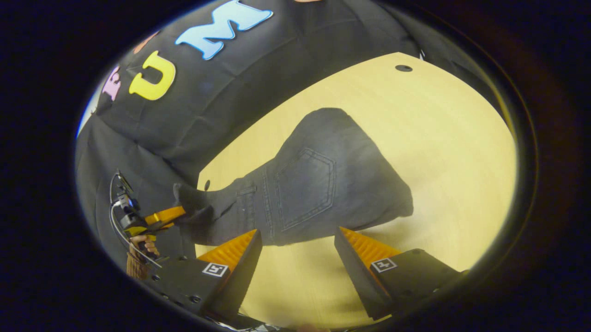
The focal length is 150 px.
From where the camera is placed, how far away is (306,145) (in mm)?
232

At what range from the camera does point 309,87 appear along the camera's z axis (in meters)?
0.445

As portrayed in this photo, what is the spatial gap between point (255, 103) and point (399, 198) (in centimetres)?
66.8

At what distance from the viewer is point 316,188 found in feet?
0.642

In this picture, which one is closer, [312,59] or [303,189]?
[303,189]

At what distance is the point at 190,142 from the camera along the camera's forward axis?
679mm

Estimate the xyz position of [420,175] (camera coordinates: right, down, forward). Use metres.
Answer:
(0.181, 0.010, 0.161)

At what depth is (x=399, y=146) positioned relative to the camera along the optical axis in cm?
19.9

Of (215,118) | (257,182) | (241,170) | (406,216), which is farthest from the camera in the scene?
(215,118)

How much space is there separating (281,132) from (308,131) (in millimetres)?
181

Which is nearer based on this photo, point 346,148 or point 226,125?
point 346,148

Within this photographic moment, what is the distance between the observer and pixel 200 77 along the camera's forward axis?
421 millimetres

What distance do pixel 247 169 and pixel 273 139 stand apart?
12.3 centimetres

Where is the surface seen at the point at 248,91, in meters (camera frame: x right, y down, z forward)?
(-0.211, -0.390, 0.539)

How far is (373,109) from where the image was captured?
25.8cm

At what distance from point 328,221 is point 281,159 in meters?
0.155

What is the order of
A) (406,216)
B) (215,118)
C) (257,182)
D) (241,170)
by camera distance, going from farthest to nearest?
(215,118) → (241,170) → (257,182) → (406,216)

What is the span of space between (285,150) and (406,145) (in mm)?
217

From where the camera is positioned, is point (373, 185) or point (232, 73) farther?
point (232, 73)

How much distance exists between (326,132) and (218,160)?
52.9 centimetres

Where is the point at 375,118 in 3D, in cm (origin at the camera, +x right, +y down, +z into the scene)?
(15.7, -11.6, 24.8)

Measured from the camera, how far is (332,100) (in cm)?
34.5

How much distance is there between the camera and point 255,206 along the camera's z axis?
10.79 inches
